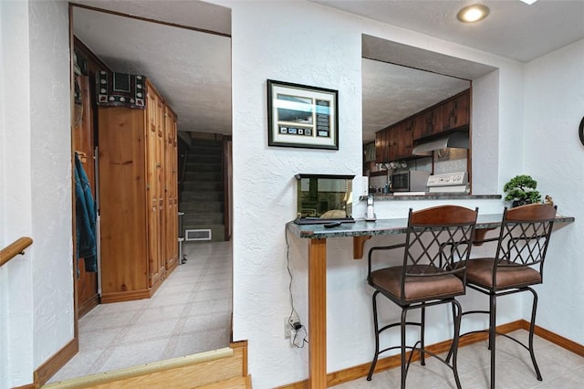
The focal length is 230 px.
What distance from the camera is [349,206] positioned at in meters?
1.52

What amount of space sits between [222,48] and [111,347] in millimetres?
2394

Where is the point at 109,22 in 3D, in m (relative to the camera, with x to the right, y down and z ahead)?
(-1.32, -1.24, 1.67)

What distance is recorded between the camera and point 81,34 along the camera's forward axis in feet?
5.92

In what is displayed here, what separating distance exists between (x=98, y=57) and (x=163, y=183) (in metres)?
1.38

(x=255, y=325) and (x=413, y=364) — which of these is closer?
(x=255, y=325)

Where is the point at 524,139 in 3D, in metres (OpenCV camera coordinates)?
(2.12, -0.50, 2.11)

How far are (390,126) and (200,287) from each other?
386 centimetres

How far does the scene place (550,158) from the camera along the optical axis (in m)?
1.96

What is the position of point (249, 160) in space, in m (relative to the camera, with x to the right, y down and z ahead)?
(-0.25, -0.20, 1.37)

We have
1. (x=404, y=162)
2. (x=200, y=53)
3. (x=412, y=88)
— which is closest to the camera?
(x=200, y=53)

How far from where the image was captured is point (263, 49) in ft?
4.57

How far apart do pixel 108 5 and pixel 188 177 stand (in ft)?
16.7

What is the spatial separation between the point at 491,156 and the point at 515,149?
231 millimetres

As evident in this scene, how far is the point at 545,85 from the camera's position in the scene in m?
1.99

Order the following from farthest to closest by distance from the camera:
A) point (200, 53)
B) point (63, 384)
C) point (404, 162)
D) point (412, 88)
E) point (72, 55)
point (404, 162) > point (412, 88) > point (200, 53) > point (72, 55) > point (63, 384)

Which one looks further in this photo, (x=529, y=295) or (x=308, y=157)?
(x=529, y=295)

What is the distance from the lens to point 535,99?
2.05m

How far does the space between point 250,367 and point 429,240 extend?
1.51 metres

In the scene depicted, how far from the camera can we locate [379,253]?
164cm

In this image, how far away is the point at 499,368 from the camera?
64.9 inches

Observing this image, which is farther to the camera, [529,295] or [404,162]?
[404,162]

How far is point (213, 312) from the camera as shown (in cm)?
202
